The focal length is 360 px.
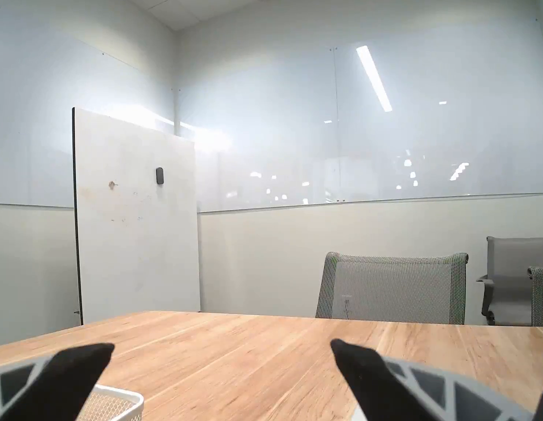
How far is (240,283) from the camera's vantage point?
3.053 metres

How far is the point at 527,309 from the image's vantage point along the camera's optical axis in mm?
1965

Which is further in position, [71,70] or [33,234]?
[71,70]

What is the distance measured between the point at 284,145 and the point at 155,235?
126.0cm

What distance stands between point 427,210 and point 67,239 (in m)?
2.436

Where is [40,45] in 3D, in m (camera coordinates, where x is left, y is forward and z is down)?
(1.459, 2.077, -1.106)

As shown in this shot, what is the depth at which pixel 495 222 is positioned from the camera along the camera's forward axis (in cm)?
232.9

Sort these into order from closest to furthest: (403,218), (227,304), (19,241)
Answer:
(19,241)
(403,218)
(227,304)

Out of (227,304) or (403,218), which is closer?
(403,218)

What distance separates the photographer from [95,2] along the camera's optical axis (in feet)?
8.269

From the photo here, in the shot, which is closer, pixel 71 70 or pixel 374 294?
pixel 374 294

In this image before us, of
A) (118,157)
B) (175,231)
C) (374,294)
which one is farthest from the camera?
(175,231)

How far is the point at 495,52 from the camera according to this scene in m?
2.390

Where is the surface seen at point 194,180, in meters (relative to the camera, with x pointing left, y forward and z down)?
(0.642, 3.039, -0.277)

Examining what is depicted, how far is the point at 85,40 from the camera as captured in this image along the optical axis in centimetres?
243.0

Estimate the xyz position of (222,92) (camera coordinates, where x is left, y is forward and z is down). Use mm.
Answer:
(427, 3234, -1077)

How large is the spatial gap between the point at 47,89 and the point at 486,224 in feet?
9.793

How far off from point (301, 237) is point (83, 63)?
2.071 meters

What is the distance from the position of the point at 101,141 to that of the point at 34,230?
0.703 metres

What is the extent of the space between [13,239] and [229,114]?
2040 millimetres

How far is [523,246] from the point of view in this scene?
7.049ft

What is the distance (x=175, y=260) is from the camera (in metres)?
2.741

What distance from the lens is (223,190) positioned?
124.86 inches
